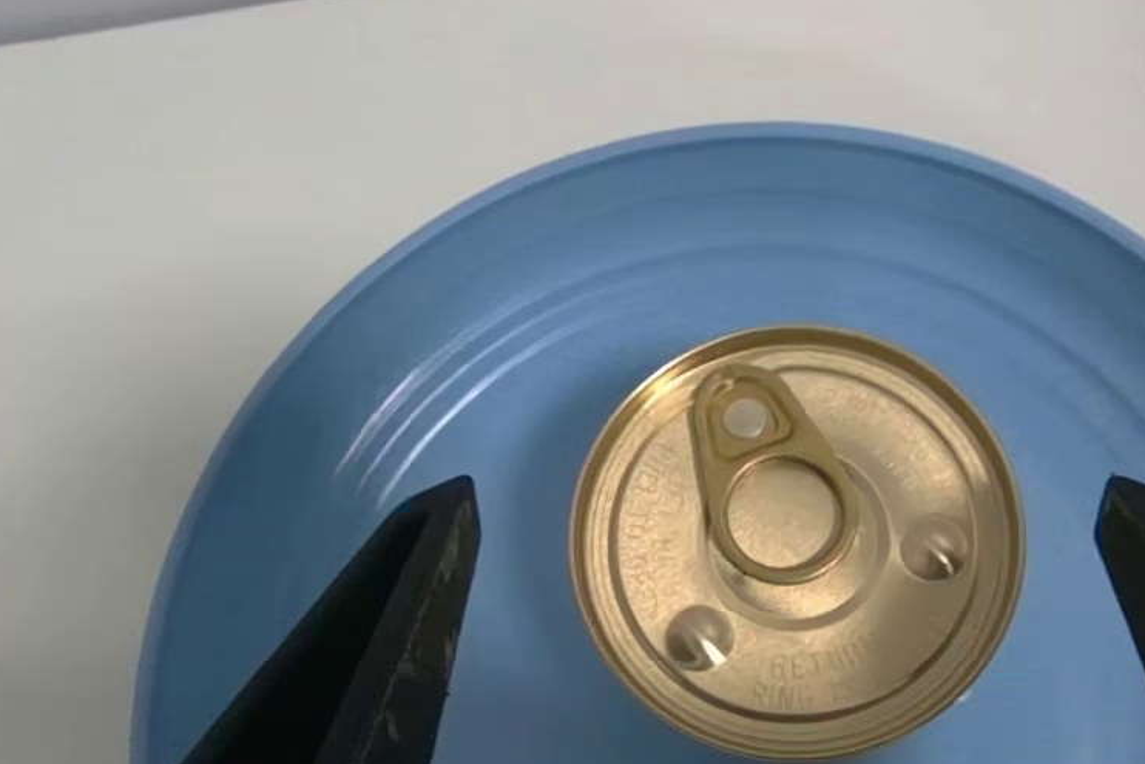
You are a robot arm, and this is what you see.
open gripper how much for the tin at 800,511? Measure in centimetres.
roughly 6.8 centimetres
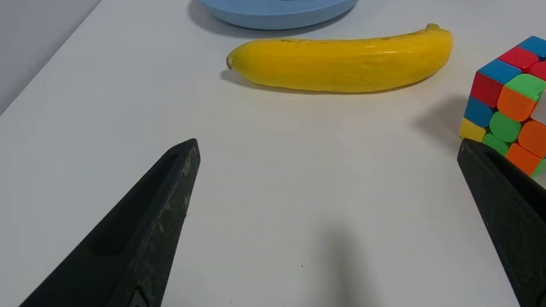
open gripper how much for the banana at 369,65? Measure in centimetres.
roughly 4.0 centimetres
